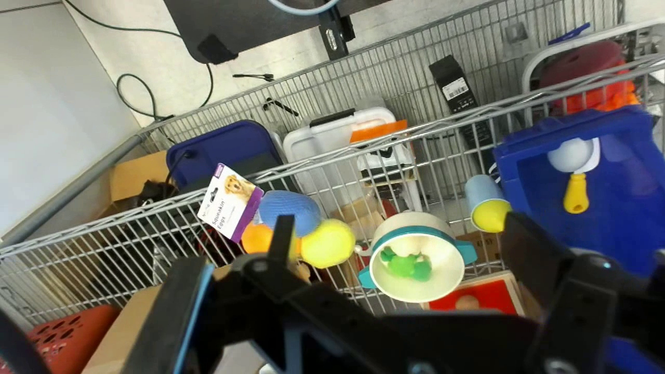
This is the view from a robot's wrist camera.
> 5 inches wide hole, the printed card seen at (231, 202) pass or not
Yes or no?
Yes
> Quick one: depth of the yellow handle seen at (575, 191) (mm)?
458
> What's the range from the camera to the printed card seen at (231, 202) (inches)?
21.2
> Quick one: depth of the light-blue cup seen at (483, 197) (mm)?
441
